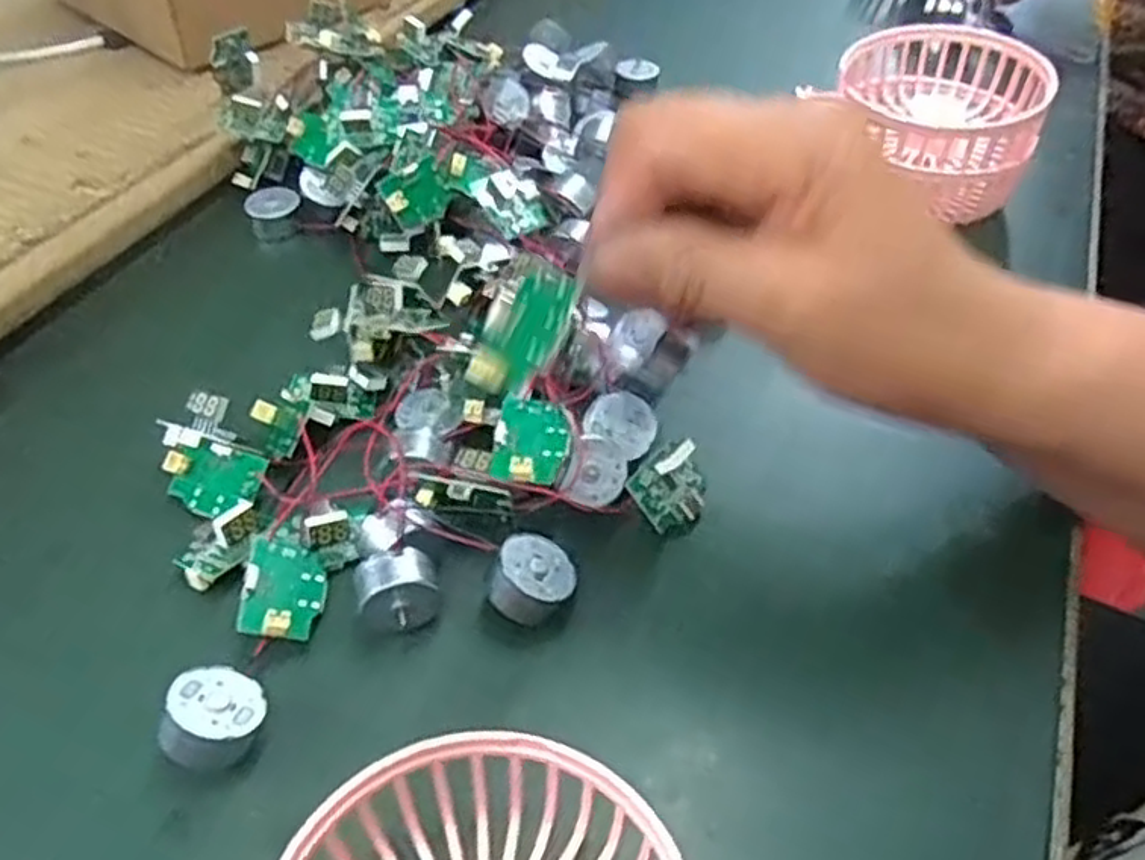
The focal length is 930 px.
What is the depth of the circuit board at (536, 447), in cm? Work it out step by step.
Opposite edges: (540, 400), (527, 483)
Real size ≈ 2.6 cm
Size in pixels = √((540 - 527)² + (483 - 400)²) = 84 px
Distance from the camera = focal length · real size / size in pixels = 930 · 2.6 / 84 = 28.8 cm
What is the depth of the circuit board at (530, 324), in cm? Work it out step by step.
Opposite edges: (545, 260), (491, 394)
Real size ≈ 3.4 cm
Size in pixels = √((545 - 491)² + (394 - 260)²) = 144 px
Distance from the camera = focal length · real size / size in pixels = 930 · 3.4 / 144 = 22.0 cm
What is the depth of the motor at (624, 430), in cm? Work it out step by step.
Opposite edges: (591, 402), (653, 442)
Real size ≈ 2.5 cm
Size in pixels = √((653 - 591)² + (442 - 402)²) = 74 px
Distance from the camera = focal length · real size / size in pixels = 930 · 2.5 / 74 = 31.4 cm
